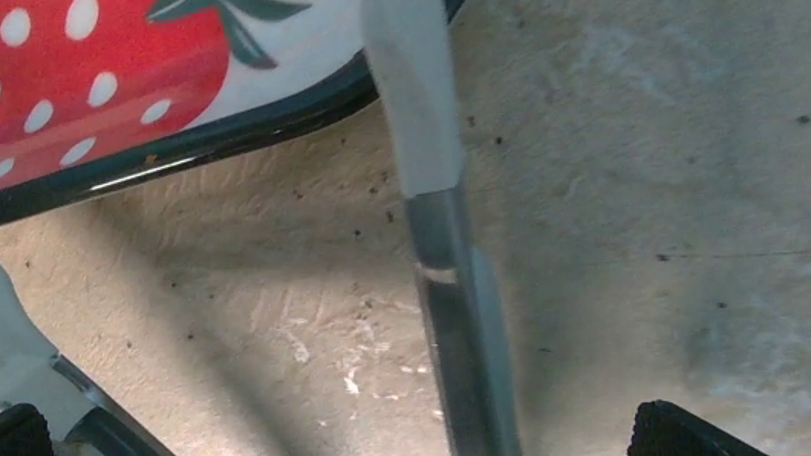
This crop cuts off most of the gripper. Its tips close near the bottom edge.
How close are the fingertips to the strawberry-print tray at pixel (66, 34), distance-wise? [meters]
Answer:
0.098 metres.
